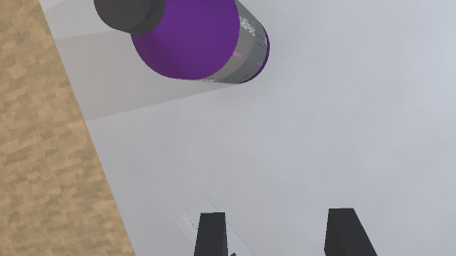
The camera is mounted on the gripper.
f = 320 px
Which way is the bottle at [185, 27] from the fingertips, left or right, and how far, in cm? left: 4.1cm
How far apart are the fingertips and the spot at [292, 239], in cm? roughly 25.3cm
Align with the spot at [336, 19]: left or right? right
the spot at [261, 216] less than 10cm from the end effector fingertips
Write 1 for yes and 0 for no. 0
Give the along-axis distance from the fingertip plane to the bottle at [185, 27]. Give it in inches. roughly 3.9in
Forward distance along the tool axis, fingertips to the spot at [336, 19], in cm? roughly 23.8cm
